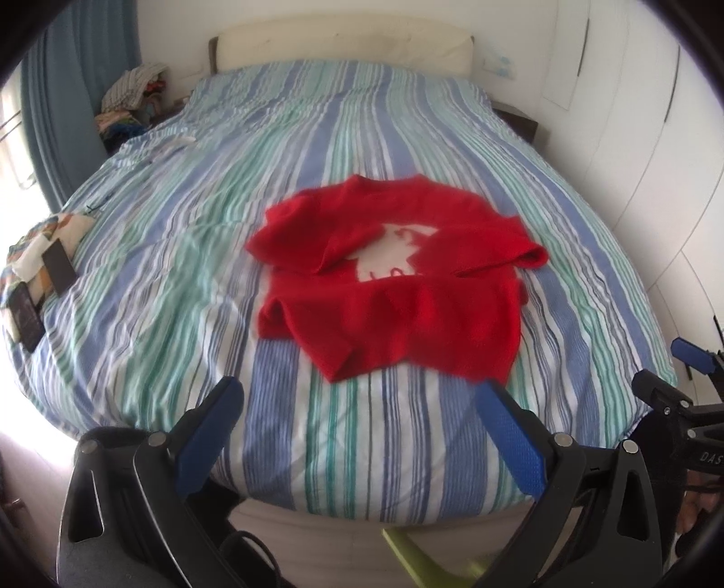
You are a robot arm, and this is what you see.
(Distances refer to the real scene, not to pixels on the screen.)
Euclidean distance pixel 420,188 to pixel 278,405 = 0.43 metres.
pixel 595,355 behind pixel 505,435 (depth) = 0.22 metres.
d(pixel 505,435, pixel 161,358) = 0.35 metres.
